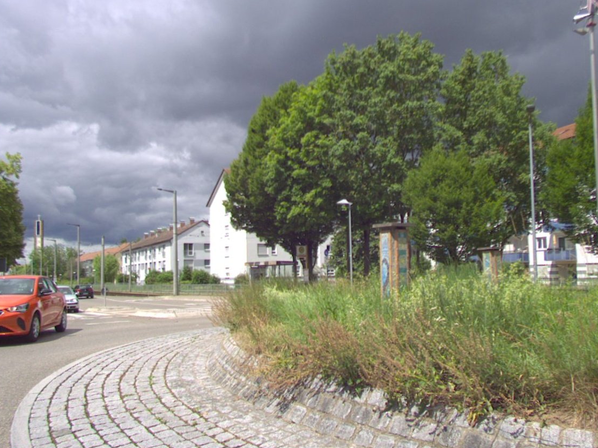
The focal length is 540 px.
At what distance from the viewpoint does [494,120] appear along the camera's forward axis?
1075 inches

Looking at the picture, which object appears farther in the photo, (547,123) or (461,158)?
(547,123)

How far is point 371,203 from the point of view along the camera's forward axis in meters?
32.0

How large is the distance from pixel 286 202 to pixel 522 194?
12.6 m

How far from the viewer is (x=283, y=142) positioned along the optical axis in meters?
31.5

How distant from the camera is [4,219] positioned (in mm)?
59974

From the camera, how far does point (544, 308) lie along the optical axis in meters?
4.23

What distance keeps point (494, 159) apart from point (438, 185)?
5.55m

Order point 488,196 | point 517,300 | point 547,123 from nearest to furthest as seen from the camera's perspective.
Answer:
point 517,300 → point 488,196 → point 547,123

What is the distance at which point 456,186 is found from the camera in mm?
22755

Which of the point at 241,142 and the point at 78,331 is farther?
the point at 241,142

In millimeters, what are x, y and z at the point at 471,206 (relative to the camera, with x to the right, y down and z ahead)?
(7169, -689, 22510)

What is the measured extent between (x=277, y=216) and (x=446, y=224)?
467 inches

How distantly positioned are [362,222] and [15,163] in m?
46.2

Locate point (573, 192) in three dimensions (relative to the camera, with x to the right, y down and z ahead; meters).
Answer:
(10.81, -1.18, 21.42)

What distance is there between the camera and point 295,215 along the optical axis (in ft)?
99.1

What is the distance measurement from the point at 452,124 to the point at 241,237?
38516 mm

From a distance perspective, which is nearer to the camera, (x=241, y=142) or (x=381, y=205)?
(x=381, y=205)

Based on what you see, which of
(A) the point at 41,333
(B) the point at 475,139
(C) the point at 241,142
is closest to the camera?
(A) the point at 41,333

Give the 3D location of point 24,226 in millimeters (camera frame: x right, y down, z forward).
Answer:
(-38598, 371, 74390)

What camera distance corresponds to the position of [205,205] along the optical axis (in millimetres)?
76297

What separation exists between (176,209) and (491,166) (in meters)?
29.1

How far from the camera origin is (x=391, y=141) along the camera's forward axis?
89.0ft
